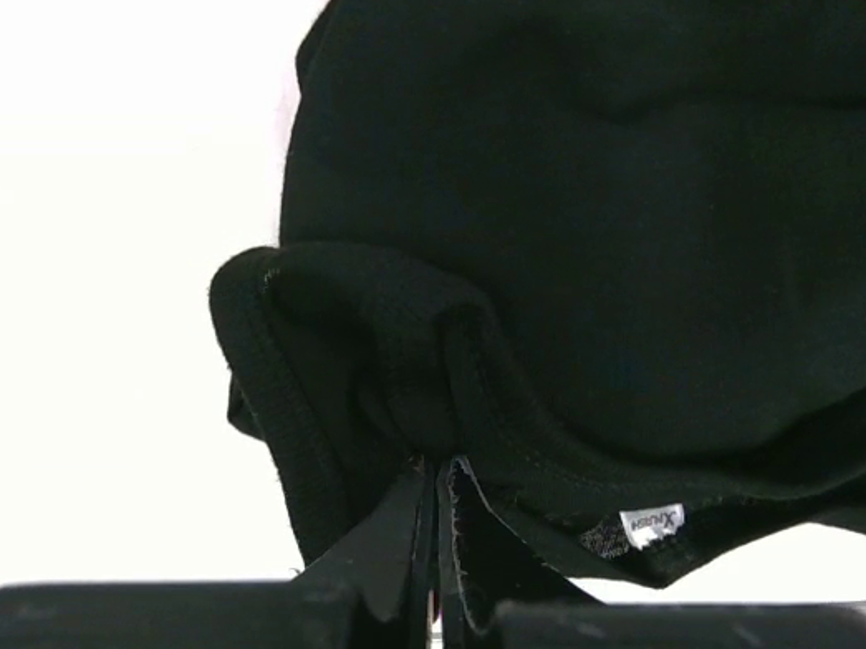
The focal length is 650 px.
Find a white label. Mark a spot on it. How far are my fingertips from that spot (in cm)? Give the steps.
Where the fingertips would meet: at (436, 473), depth: about 14.9 cm
White label: at (649, 525), depth: about 19.5 cm
Forward = object depth - fingertip depth = 19.5 - 14.9 = 4.6 cm
Right of the fingertips: about 6.5 cm
Down from the fingertips: about 2.2 cm
Total distance = sqrt(forward^2 + right^2 + down^2) = sqrt(4.6^2 + 6.5^2 + 2.2^2) = 8.3 cm
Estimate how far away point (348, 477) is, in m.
0.16
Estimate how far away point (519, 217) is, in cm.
16.6
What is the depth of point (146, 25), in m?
0.18
